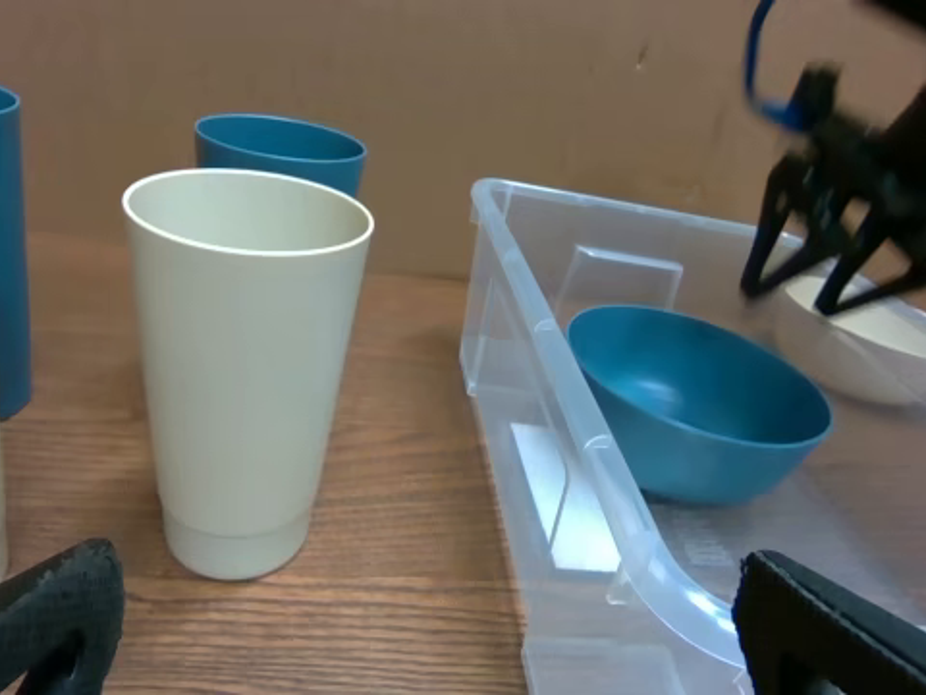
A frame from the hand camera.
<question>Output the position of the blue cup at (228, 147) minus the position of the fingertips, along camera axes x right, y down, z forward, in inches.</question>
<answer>[-3.8, -5.1, 8.0]</answer>
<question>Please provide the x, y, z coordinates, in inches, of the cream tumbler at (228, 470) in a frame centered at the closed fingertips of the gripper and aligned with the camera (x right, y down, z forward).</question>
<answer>[-3.1, 0.5, 5.9]</answer>
